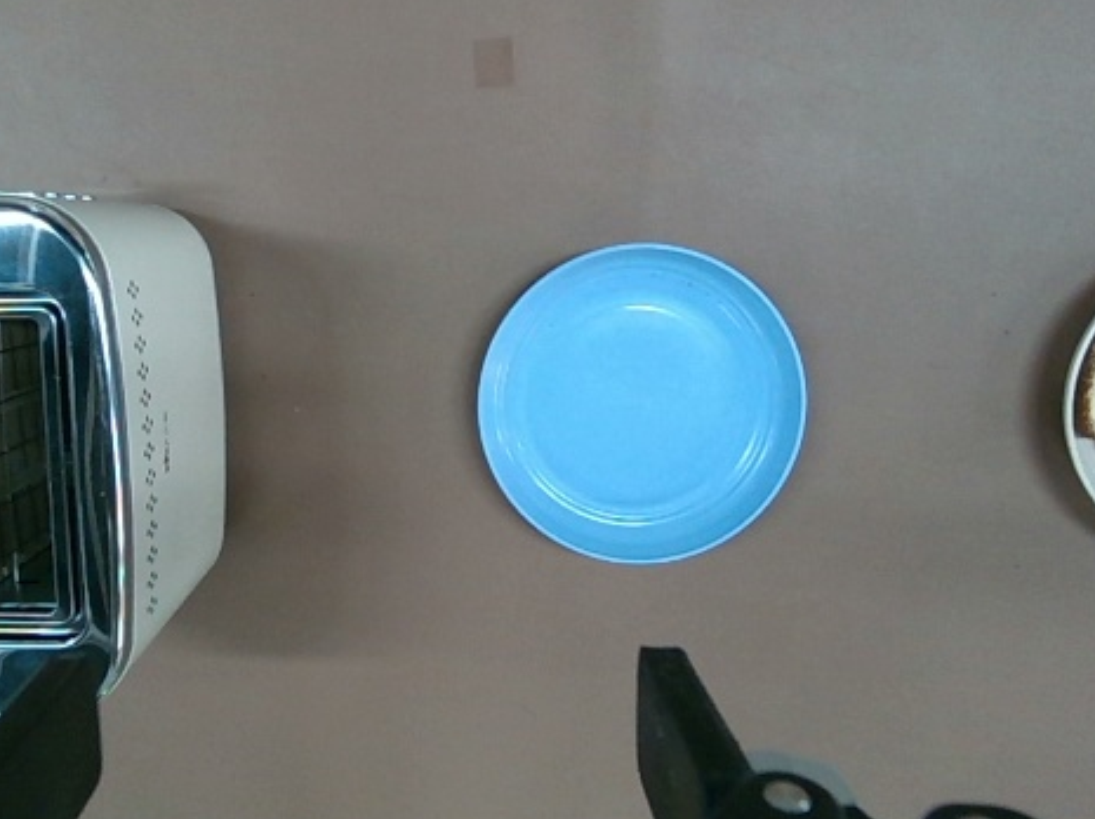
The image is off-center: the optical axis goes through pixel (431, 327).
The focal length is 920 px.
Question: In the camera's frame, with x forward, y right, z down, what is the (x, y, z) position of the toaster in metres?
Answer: (0.450, -0.137, 0.053)

